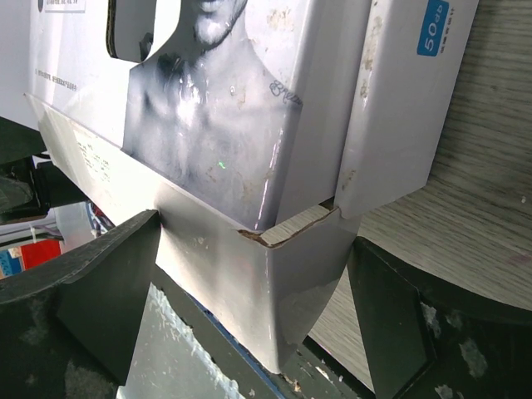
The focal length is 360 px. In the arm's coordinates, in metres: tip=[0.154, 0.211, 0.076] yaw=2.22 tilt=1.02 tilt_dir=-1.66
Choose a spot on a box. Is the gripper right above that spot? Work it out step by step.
Box: at (238, 166)
Where the gripper would land: (252, 241)
Gap right in the image: about 0.028 m, after correcting for the viewing angle (in raw pixels, the point is left of the landing spot)
Gap up in the image: about 0.039 m
Image right, in the arm's axes = (cos(yaw), sin(yaw)) = (cos(2.22), sin(2.22)) = (-0.605, 0.797)
Image up, in the arm's axes = (-sin(yaw), cos(yaw)) = (-0.797, -0.605)
Move = gap right * image right + gap up * image up = 0.028 * (-0.605, 0.797) + 0.039 * (-0.797, -0.605) = (-0.048, -0.001) m
Target = tip + move = (0.154, 0.211) + (-0.048, -0.001) = (0.106, 0.210) m
Length of the move = sqrt((-0.048)^2 + (-0.001)^2) = 0.048 m
Lined up (within 0.02 m)? 0.048 >= 0.02, so no
